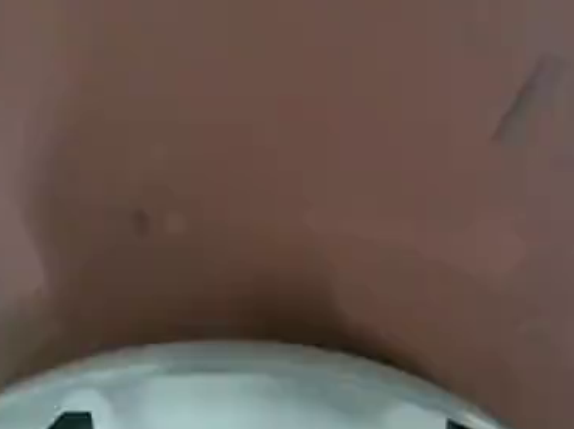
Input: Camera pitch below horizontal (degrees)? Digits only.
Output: 61
